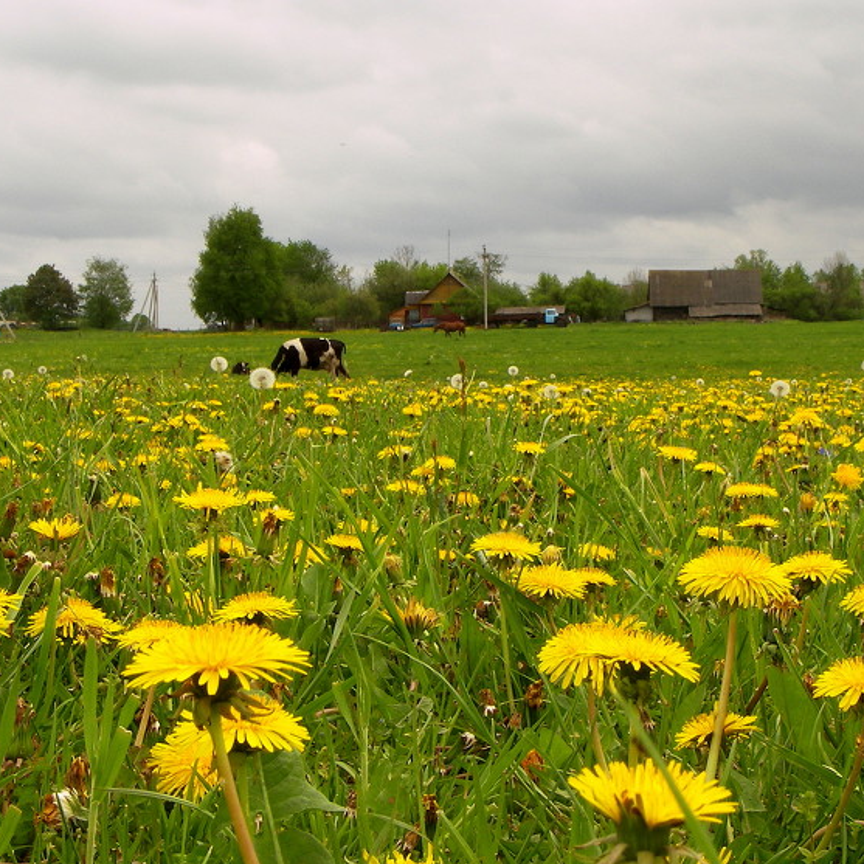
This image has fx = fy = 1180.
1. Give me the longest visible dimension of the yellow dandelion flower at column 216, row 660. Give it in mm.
49 millimetres
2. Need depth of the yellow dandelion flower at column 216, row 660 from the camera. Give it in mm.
319 millimetres
